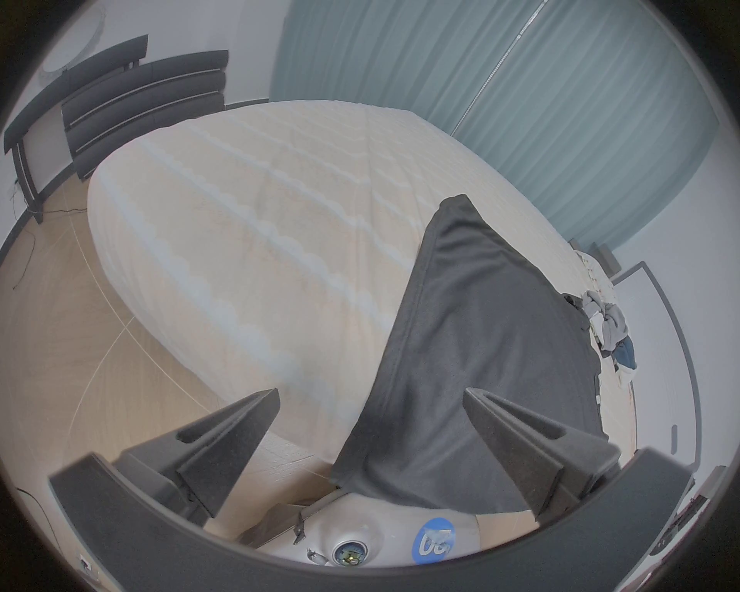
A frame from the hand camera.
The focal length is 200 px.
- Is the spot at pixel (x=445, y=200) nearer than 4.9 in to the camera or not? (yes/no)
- no
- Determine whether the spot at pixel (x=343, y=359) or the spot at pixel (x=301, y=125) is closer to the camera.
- the spot at pixel (x=343, y=359)
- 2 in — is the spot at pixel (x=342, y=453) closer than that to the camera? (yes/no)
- no
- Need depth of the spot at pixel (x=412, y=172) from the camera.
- 13.1 in
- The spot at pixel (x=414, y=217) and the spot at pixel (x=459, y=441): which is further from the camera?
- the spot at pixel (x=414, y=217)
